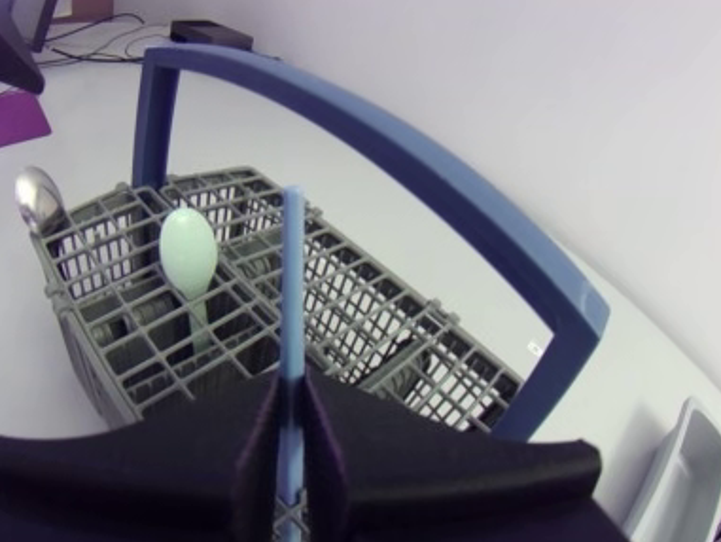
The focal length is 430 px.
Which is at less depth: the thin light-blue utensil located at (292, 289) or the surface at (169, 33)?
the thin light-blue utensil located at (292, 289)
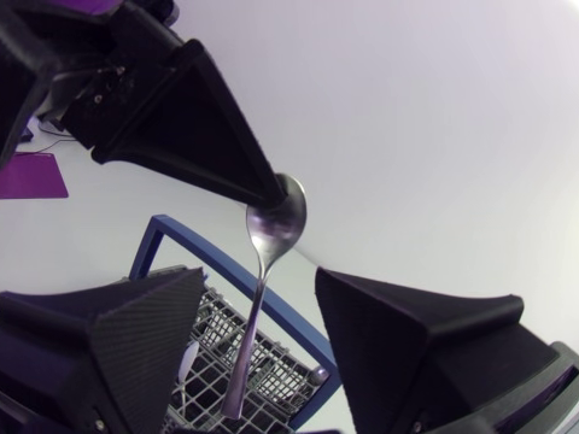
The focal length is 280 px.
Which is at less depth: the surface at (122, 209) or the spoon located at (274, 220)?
the spoon located at (274, 220)
